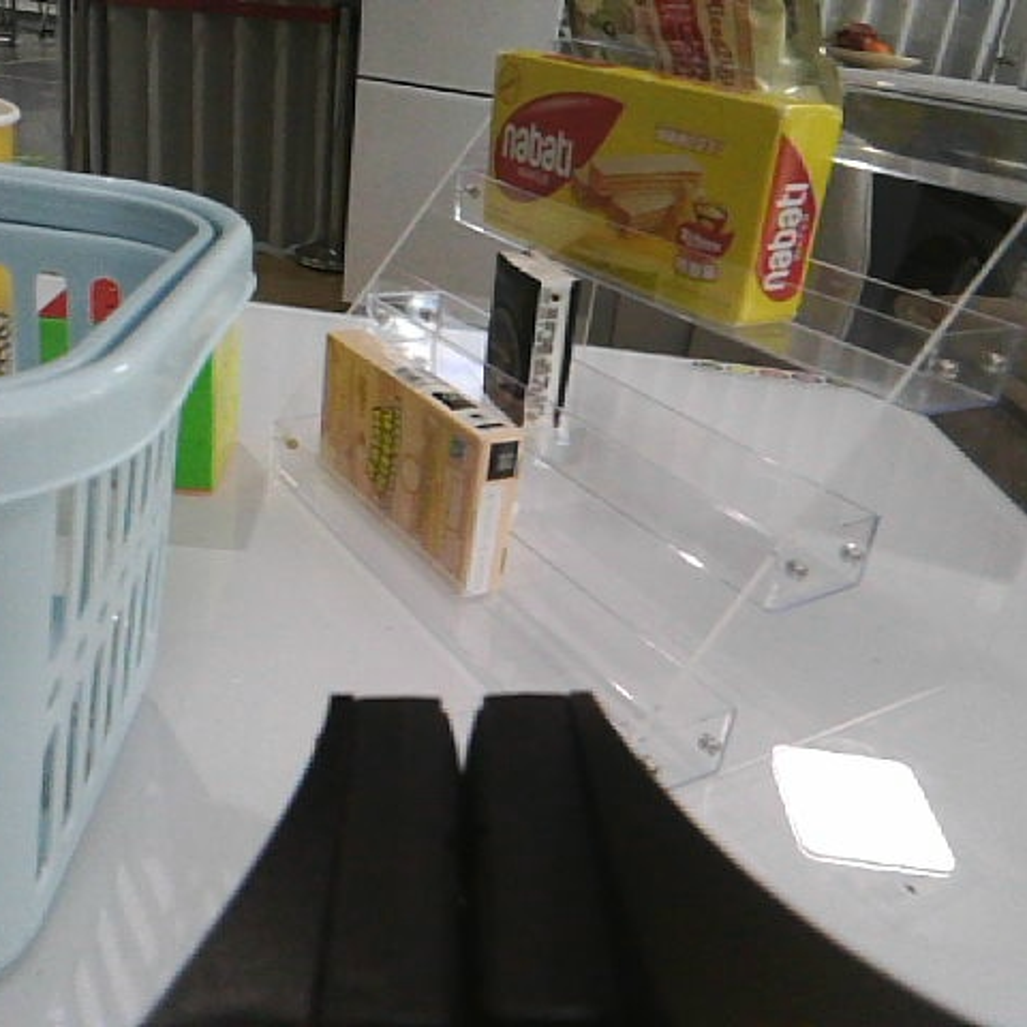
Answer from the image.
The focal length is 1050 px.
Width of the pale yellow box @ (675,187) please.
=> 92 millimeters
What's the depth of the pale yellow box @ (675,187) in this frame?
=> 466 millimeters
